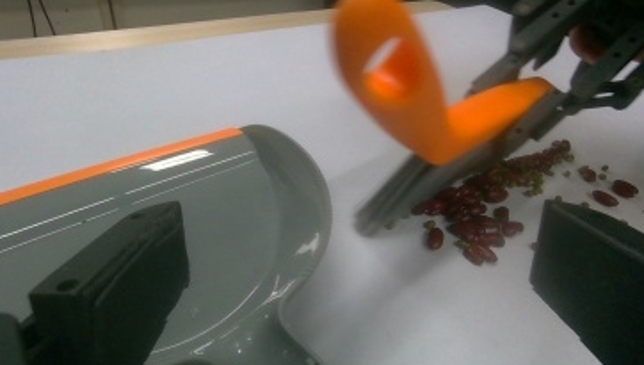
Estimate the true distance between the point at 612,332 and the point at 150,116. No need to be exact. Answer: 0.27 m
What's the camera's distance to the point at 612,332? No need to be exact. Answer: 0.07 m
Tell me how far into the scene the point at 612,225 sits, measured from the camera. No need to be exact. Answer: 0.07 m
does the point at 100,269 sit further than 0.1 m away from the lens Answer: nope
What's the camera depth reading for the point at 162,310? No need to be exact. Answer: 0.08 m
Would you say the point at 370,326 lies more than 0.07 m from where the camera is? Answer: yep
